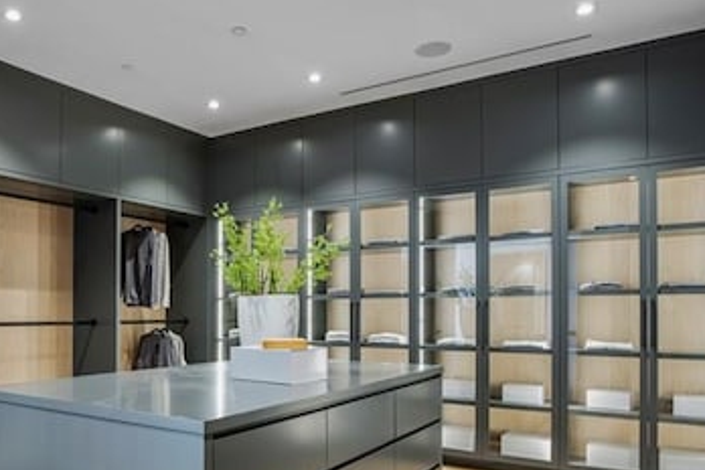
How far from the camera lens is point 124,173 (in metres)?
4.88

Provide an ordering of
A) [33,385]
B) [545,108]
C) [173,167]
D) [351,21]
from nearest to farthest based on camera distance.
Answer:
1. [33,385]
2. [351,21]
3. [545,108]
4. [173,167]

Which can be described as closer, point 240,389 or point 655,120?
point 240,389

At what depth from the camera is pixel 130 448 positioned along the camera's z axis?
1.65 metres

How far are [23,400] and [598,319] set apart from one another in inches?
148

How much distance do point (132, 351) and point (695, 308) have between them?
4.35 metres

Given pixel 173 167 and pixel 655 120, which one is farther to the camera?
pixel 173 167

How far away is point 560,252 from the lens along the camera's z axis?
14.5 feet

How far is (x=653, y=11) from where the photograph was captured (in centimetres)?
396

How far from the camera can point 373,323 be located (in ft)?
17.0

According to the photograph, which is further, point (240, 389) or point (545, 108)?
point (545, 108)

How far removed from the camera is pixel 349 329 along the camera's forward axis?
16.9 ft

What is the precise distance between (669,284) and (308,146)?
2.86 metres

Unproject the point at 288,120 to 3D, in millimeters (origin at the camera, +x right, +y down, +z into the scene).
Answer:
(-594, -996, 5587)

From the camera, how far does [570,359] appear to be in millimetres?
4381

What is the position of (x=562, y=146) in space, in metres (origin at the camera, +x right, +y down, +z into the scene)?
(1.36, -0.56, 4.51)

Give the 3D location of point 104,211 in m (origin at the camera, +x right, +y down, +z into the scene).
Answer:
(-2.03, -0.20, 4.83)

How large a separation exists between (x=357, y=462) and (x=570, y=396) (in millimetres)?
2425

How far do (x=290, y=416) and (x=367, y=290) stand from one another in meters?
3.23

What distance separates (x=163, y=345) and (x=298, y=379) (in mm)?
3206

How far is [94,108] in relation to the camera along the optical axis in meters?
4.67

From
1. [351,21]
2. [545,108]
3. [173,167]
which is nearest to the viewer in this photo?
[351,21]

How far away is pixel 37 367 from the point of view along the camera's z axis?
452 centimetres
